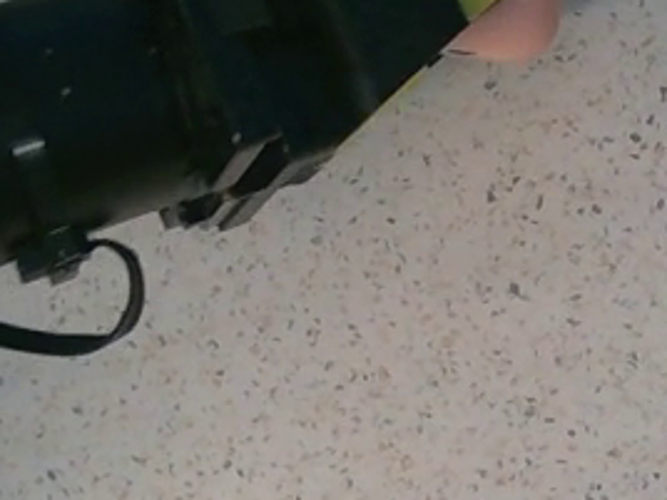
Which is the far one, the spot at pixel (225,172) or the spot at pixel (21,434)?
(1) the spot at pixel (21,434)
(2) the spot at pixel (225,172)
(1) the spot at pixel (21,434)
quick check: the spot at pixel (349,75) or the spot at pixel (429,289) closer to cam?
(1) the spot at pixel (429,289)
(2) the spot at pixel (349,75)
(2) the spot at pixel (349,75)
What's the distance from my viewpoint to the spot at pixel (279,277)?
(1) 20.8 centimeters
(2) 55.6 centimeters
(3) 34.0 centimeters
(3) 34.0 centimeters
How far away does the spot at pixel (130,140) sit from the point where this was shot?
(1) 10.4 centimeters
(2) 21.2 centimeters
(2) 21.2 centimeters
Estimate the camera's range to the spot at pixel (1,453).
(1) 20.0 centimeters
(2) 38.1 centimeters
(2) 38.1 centimeters
